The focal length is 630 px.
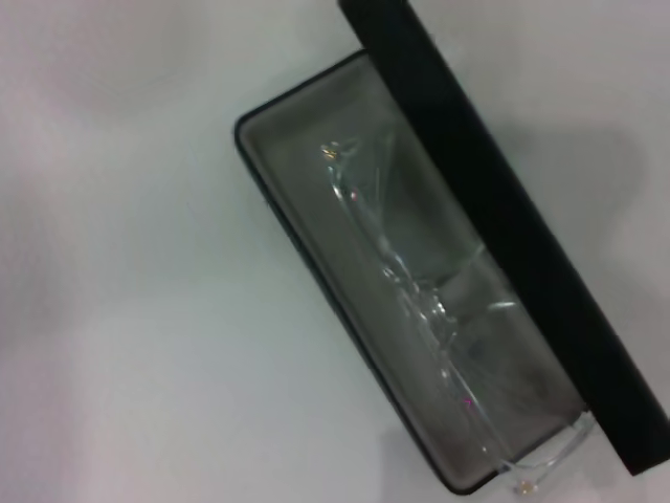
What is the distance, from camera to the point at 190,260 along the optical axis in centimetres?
24.7

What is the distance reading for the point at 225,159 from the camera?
25.3cm

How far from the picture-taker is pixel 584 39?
28.4 centimetres

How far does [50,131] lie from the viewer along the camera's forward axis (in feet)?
0.80

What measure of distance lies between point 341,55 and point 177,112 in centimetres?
7.2

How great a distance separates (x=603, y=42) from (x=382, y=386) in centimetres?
18.1

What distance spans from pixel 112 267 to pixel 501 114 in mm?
172

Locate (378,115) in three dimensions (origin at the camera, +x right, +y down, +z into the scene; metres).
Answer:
(0.015, -0.056, 0.260)

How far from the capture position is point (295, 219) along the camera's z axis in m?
0.25

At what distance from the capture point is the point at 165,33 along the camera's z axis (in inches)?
10.05

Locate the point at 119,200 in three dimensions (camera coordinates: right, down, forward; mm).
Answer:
(-86, -20, 246)

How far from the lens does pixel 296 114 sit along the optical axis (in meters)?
0.26

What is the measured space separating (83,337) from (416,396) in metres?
0.13

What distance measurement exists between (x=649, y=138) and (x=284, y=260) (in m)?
0.17

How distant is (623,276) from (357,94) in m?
0.14

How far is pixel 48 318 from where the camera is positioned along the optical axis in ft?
0.78

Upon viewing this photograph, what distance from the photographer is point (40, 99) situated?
245 mm

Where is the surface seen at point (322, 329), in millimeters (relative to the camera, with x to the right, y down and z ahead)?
(-8, 30, 251)
